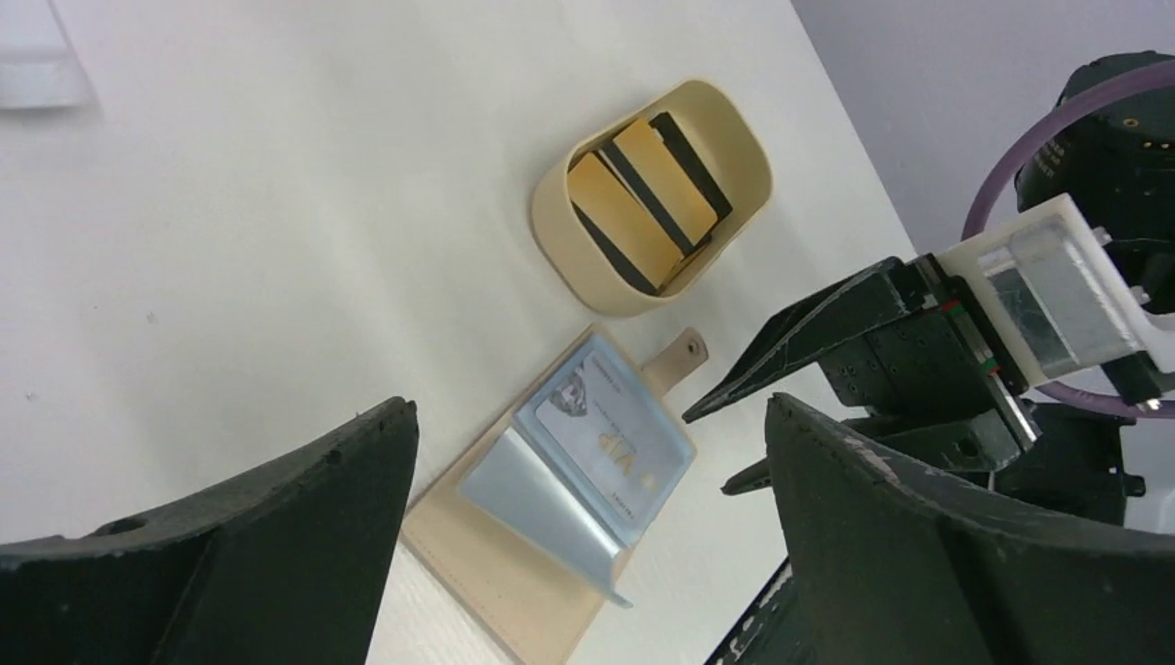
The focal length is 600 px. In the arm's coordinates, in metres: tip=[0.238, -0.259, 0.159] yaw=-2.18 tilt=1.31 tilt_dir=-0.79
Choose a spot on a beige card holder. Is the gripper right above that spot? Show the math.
Beige card holder: at (532, 601)
Going straight down, the gripper lands at: (405, 479)
Offset right in the image ≈ 0.065 m
Offset up in the image ≈ -0.052 m
Image right, in the arm's axes = (cos(yaw), sin(yaw)) = (cos(-2.18), sin(-2.18)) = (-0.572, -0.820)
Image up, in the arm's axes = (-sin(yaw), cos(yaw)) = (0.820, -0.572)
Move = offset right × image right + offset up × image up = 0.065 × (-0.572, -0.820) + (-0.052) × (0.820, -0.572) = (-0.080, -0.024) m
Goal = tip + move = (0.238, -0.259) + (-0.080, -0.024) = (0.158, -0.283) m
Distance to move = √((-0.080)² + (-0.024)²) = 0.084 m
Lined up (within 0.02 m)? 0.084 ≥ 0.02, so no
